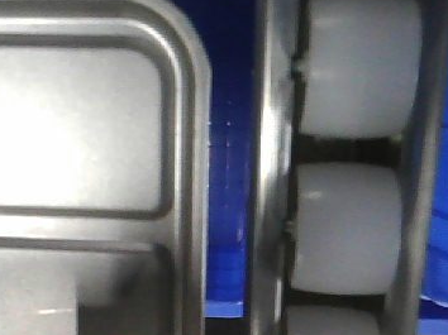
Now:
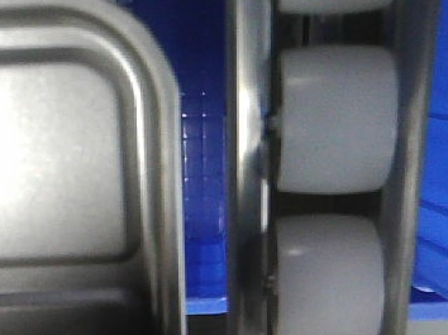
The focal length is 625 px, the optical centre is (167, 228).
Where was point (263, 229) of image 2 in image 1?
[285, 170]
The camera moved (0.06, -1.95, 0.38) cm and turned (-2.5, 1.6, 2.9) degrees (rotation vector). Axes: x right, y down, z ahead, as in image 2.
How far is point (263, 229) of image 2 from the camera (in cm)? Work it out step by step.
Match in image 1: (285, 170)
Lens distortion: small
With the camera's turn undone = (285, 170) rotated by (2.5, -1.6, -2.9) degrees = (264, 137)
Shift in y = 137 - 229 = -92 px
Pixels from centre = 137 - 228 = -91 px
Depth = (focal length * move down - pixels from centre * move ahead) / shift = (625 * (-1.95) - (-91) * 0.38) / (-92) = (-1218.75 - (-34.58)) / (-92) = -1184.17 / (-92) = 12.9 cm
